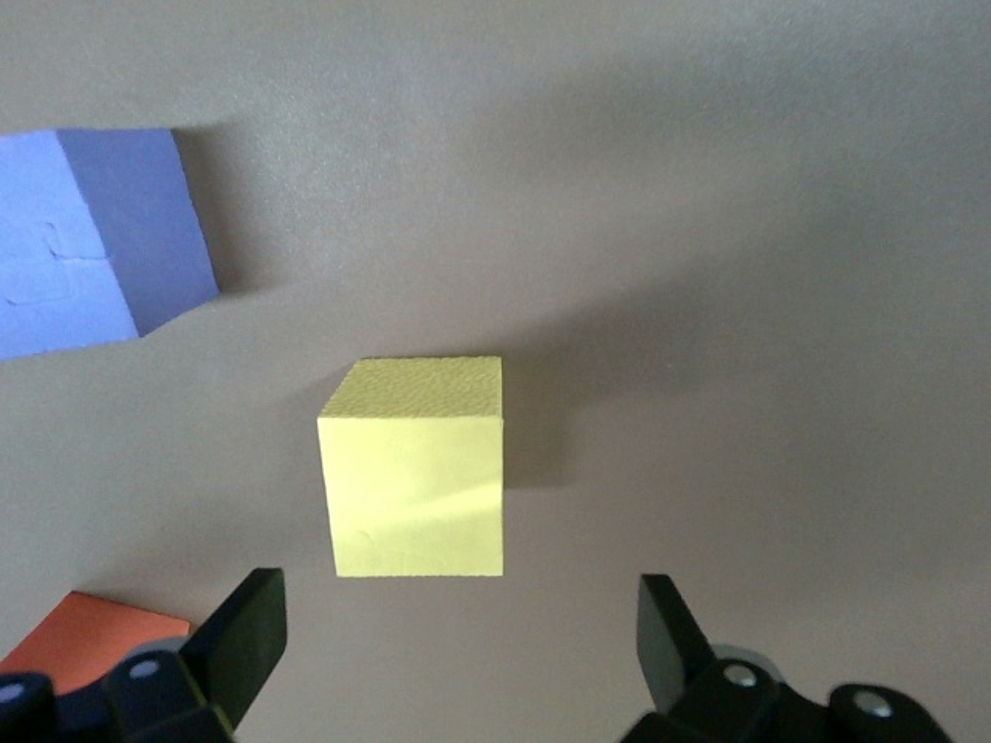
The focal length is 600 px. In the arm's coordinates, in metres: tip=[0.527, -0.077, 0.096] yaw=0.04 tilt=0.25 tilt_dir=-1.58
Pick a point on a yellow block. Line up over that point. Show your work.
Yellow block: at (415, 472)
Spot straight below the gripper: (471, 517)
Error right in the picture ≈ -0.018 m
Error up in the picture ≈ 0.018 m
Picture right, in the arm's axes = (cos(yaw), sin(yaw)) = (cos(0.04), sin(0.04)) = (0.999, 0.040)
Picture up, in the arm's axes = (-sin(yaw), cos(yaw)) = (-0.040, 0.999)
Move = error right * picture right + error up * picture up = -0.018 * (0.999, 0.040) + 0.018 * (-0.040, 0.999) = (-0.019, 0.017) m
Goal = tip + move = (0.527, -0.077) + (-0.019, 0.017) = (0.508, -0.060) m
Length of the move = sqrt((-0.019)^2 + 0.017^2) = 0.025 m
Lined up before moving (within 0.02 m)? 0.025 >= 0.02, so no
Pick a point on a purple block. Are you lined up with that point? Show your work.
Purple block: at (101, 239)
Spot straight below the gripper: (471, 517)
Error right in the picture ≈ -0.104 m
Error up in the picture ≈ 0.096 m
Picture right, in the arm's axes = (cos(yaw), sin(yaw)) = (cos(0.04), sin(0.04)) = (0.999, 0.040)
Picture up, in the arm's axes = (-sin(yaw), cos(yaw)) = (-0.040, 0.999)
Move = error right * picture right + error up * picture up = -0.104 * (0.999, 0.040) + 0.096 * (-0.040, 0.999) = (-0.108, 0.092) m
Goal = tip + move = (0.527, -0.077) + (-0.108, 0.092) = (0.419, 0.015) m
Length of the move = sqrt((-0.108)^2 + 0.092^2) = 0.142 m
Lined up (within 0.02 m)? 0.142 >= 0.02, so no
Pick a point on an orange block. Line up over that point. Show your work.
Orange block: at (93, 635)
Spot straight below the gripper: (471, 517)
Error right in the picture ≈ -0.181 m
Error up in the picture ≈ -0.087 m
Picture right, in the arm's axes = (cos(yaw), sin(yaw)) = (cos(0.04), sin(0.04)) = (0.999, 0.040)
Picture up, in the arm's axes = (-sin(yaw), cos(yaw)) = (-0.040, 0.999)
Move = error right * picture right + error up * picture up = -0.181 * (0.999, 0.040) + (-0.087) * (-0.040, 0.999) = (-0.177, -0.094) m
Goal = tip + move = (0.527, -0.077) + (-0.177, -0.094) = (0.350, -0.171) m
Length of the move = sqrt((-0.177)^2 + (-0.094)^2) = 0.200 m
Lined up before moving (within 0.02 m)? 0.200 >= 0.02, so no
